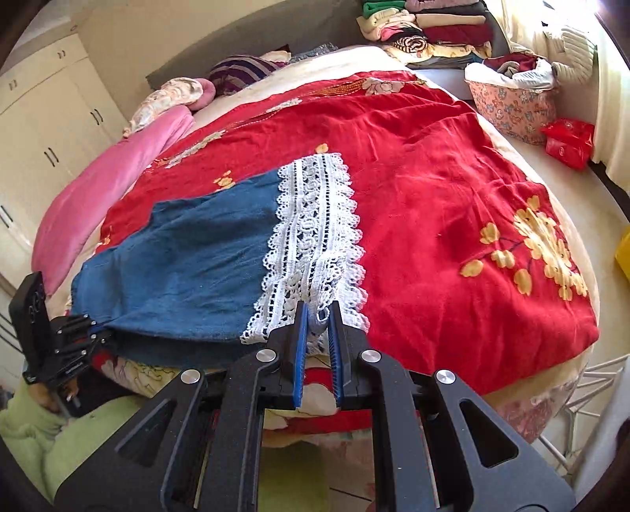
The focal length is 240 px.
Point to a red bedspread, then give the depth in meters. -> (453,188), 0.204 metres
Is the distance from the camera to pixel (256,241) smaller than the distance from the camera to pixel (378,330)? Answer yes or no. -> no
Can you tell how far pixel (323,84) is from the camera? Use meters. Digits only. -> 0.552
